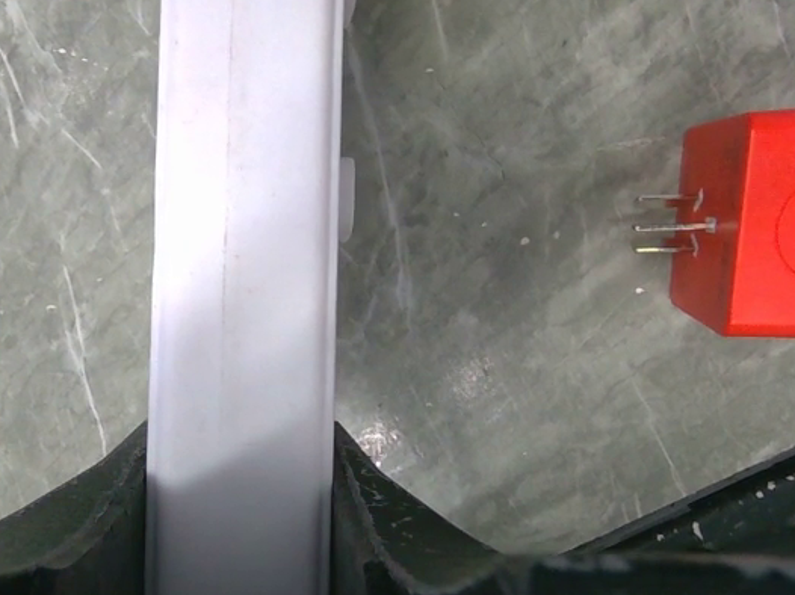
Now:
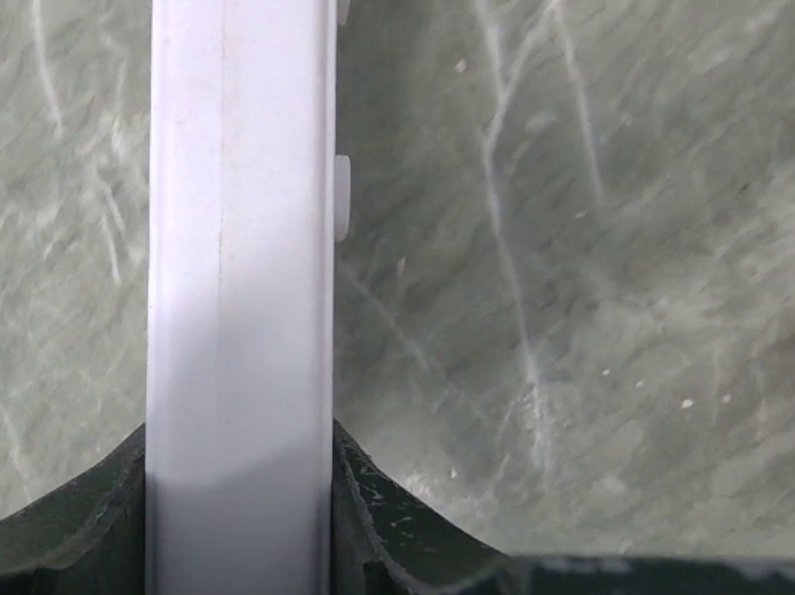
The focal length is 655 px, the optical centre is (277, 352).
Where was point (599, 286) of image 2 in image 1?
[448, 135]
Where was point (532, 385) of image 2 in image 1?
[394, 230]
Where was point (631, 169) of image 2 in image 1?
[470, 28]
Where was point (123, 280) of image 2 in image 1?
[21, 142]
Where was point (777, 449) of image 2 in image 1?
[599, 279]
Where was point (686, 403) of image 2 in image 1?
[524, 241]
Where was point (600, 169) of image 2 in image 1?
[445, 28]
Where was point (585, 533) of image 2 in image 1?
[444, 366]
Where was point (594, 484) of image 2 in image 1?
[450, 319]
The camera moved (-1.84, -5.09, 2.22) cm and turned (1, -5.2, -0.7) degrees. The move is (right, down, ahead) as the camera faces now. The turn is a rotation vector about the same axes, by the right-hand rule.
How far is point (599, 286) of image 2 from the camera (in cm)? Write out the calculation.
Match in image 1: (448, 135)
Lens distortion: small
With the camera's turn undone = (448, 135) rotated by (-1, 5.2, 0.7) degrees = (515, 144)
Parallax in y = 144 - 286 = -142 px
Pixels from centre = 144 - 352 = -208 px
Depth = (focal length × move down - pixels from centre × move ahead) / parallax = (655 × (-5.09) - (-208) × 2.22) / (-142) = (-3333.95 - (-461.76)) / (-142) = -2872.19 / (-142) = 20.2 cm
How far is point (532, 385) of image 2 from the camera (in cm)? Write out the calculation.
Match in image 1: (394, 230)
Lens distortion: small
With the camera's turn undone = (394, 230) rotated by (-1, 5.2, 0.7) degrees = (458, 241)
Parallax in y = 241 - 385 = -144 px
Pixels from centre = 241 - 352 = -111 px
Depth = (focal length × move down - pixels from centre × move ahead) / parallax = (655 × (-5.09) - (-111) × 2.22) / (-144) = (-3333.95 - (-246.42)) / (-144) = -3087.53 / (-144) = 21.4 cm
